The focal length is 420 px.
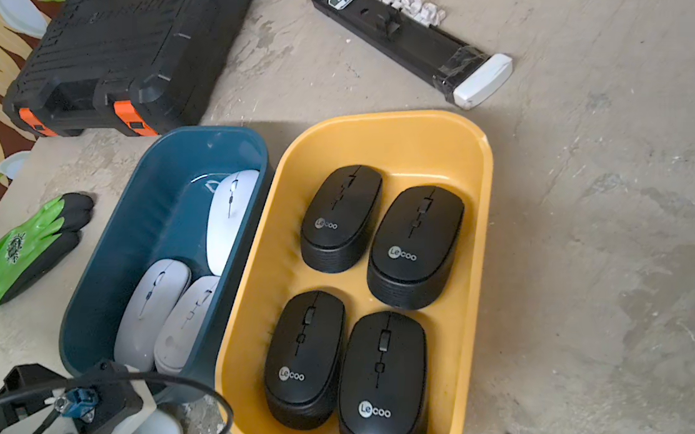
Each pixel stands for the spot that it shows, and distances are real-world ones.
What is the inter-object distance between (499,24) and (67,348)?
0.493 metres

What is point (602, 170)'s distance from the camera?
346 mm

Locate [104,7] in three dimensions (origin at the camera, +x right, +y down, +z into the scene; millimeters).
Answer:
(-367, -294, 587)

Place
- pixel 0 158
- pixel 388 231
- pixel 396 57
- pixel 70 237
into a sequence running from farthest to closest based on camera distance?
pixel 0 158, pixel 70 237, pixel 396 57, pixel 388 231

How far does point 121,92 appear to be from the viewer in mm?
468

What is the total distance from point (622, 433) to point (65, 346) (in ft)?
1.359

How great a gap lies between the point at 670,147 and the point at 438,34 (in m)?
0.207

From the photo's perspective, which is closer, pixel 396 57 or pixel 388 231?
pixel 388 231

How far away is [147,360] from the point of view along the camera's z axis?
1.169 ft

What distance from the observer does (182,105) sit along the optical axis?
475 mm

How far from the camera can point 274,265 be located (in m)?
0.338

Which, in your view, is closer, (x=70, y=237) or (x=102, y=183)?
(x=70, y=237)

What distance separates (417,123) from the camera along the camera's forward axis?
0.339 m

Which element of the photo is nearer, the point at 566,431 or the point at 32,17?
the point at 566,431

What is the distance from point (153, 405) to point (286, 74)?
0.379 metres

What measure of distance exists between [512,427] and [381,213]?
17.0cm

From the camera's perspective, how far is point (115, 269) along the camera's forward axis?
1.279 feet

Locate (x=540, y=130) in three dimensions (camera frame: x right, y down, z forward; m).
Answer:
(0.150, -0.064, 0.374)

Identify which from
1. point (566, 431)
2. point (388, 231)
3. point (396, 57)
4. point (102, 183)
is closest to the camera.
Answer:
point (566, 431)

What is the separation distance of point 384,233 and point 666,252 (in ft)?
0.576

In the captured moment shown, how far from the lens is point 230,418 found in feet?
0.867

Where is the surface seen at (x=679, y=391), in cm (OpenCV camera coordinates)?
(18.4, 9.3, 27.4)

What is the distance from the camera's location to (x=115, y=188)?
51.5 cm
